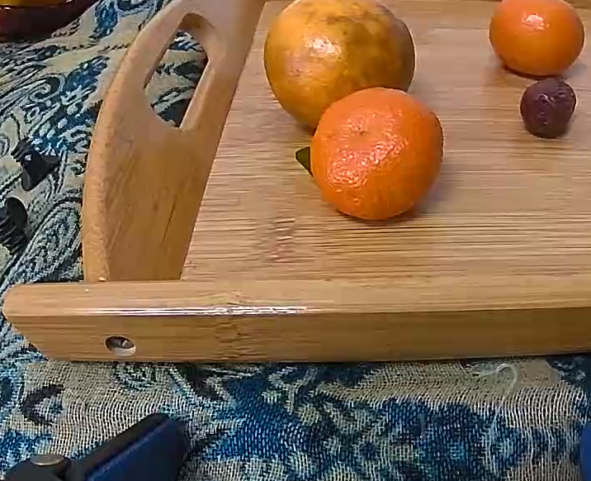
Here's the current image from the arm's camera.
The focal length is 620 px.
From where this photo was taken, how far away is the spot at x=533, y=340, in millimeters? roughly 146 mm
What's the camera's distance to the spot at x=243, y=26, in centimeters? roughly 29.6 cm
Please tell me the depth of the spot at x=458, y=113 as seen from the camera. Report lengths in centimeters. roughly 23.2 cm
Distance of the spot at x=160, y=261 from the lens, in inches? roughly 6.9 in
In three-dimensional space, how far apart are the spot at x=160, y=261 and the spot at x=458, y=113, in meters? roughly 0.129 m
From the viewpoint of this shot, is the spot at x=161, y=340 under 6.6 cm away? nope
